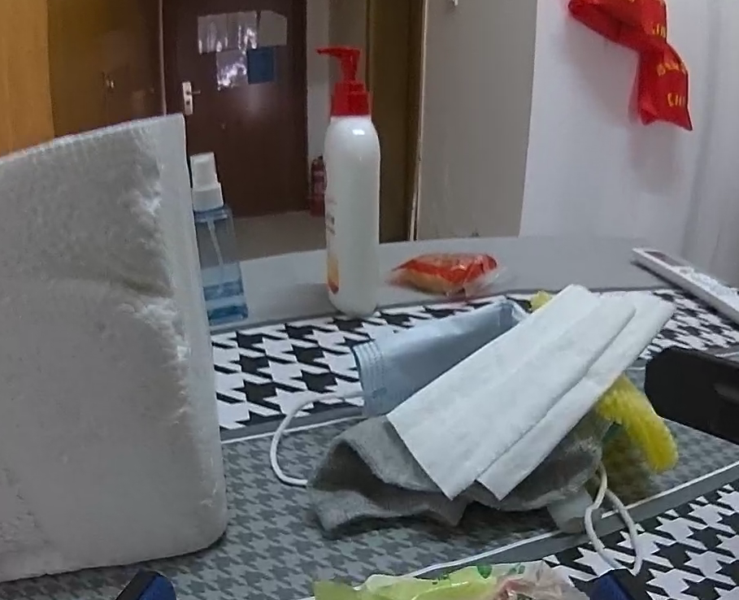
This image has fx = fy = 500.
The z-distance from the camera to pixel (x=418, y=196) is 2.204 meters.
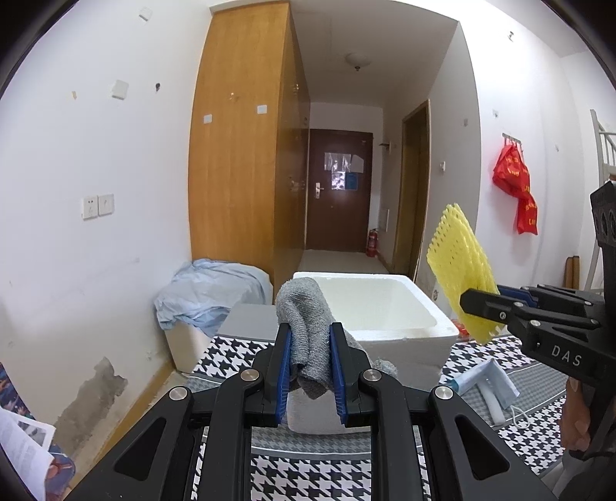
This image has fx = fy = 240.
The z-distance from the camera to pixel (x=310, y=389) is 0.105 meters.
